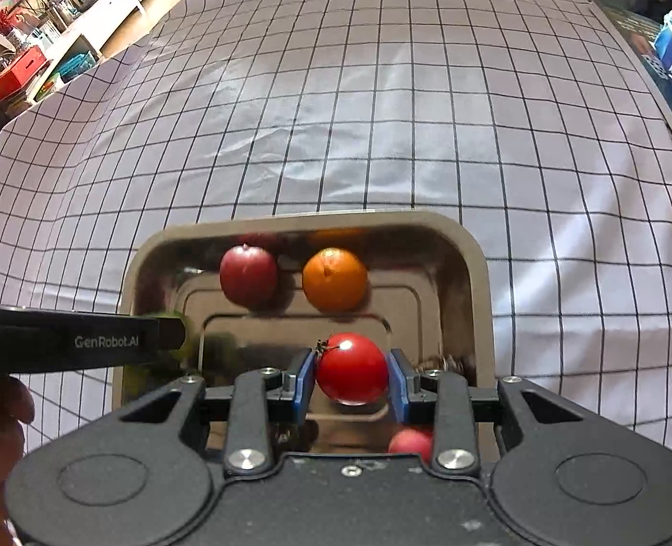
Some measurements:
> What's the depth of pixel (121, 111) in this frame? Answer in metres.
0.38 m.
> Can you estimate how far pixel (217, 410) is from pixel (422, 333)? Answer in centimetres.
17 cm.
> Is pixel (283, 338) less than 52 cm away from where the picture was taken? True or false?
True.
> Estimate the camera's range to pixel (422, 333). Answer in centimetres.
23 cm.
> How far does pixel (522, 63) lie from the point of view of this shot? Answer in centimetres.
29 cm.
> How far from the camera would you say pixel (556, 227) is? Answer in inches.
9 in.
